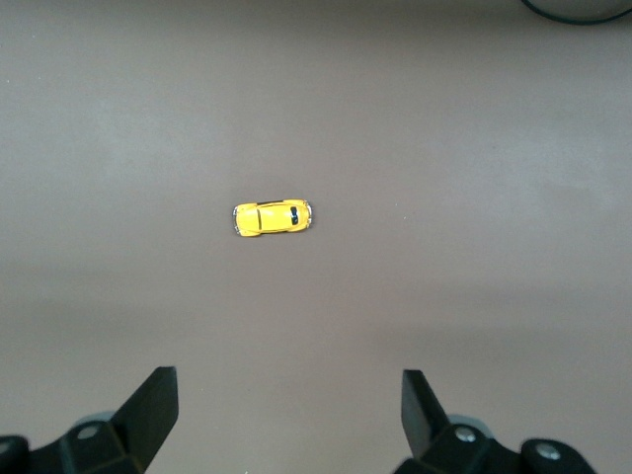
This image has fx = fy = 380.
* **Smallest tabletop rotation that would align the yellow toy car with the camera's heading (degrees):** 81 degrees
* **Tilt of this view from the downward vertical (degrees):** 6 degrees
